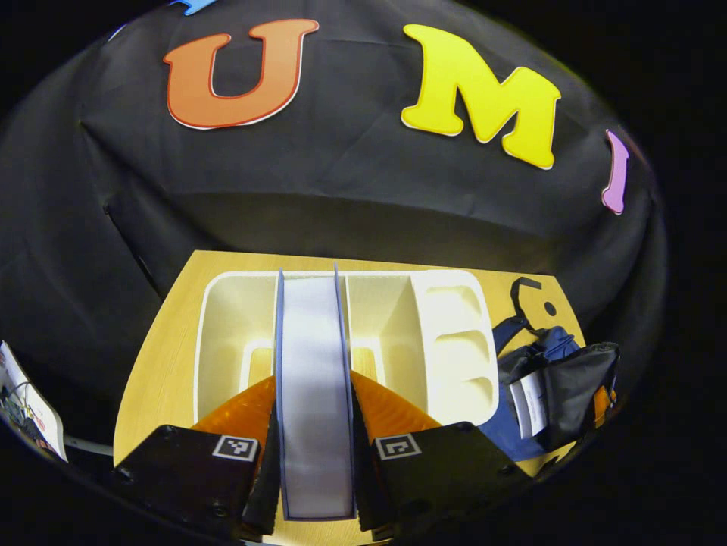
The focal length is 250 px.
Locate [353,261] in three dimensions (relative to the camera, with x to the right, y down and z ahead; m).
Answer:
(-0.023, -0.031, 0.551)

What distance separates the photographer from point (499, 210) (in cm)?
44.5

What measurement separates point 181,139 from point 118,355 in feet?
2.57

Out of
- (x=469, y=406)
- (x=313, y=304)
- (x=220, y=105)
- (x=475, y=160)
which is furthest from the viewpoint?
(x=475, y=160)

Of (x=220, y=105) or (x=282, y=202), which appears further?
(x=282, y=202)

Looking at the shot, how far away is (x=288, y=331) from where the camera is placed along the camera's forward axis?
0.14m

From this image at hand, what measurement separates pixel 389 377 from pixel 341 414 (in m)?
0.27

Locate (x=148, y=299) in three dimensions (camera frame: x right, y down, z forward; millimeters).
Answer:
(-672, 95, 525)

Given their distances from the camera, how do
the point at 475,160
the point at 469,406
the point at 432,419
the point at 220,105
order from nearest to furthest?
the point at 432,419, the point at 469,406, the point at 220,105, the point at 475,160

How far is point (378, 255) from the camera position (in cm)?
54.7

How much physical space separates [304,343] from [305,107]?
0.40m

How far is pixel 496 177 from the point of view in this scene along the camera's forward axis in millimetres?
398

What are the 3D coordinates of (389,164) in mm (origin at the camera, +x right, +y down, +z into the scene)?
(56, -218, 390)

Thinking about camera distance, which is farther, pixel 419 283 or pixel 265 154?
pixel 265 154

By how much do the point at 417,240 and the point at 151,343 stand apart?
61.3 centimetres

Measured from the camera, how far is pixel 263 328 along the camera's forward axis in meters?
0.33

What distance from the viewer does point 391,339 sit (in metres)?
0.36

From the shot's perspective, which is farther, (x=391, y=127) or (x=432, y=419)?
(x=391, y=127)

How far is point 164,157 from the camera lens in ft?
0.98

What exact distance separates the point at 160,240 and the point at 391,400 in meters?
0.69

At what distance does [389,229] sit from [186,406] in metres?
0.54

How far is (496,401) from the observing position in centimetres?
21.8

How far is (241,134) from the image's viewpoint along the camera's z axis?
312mm
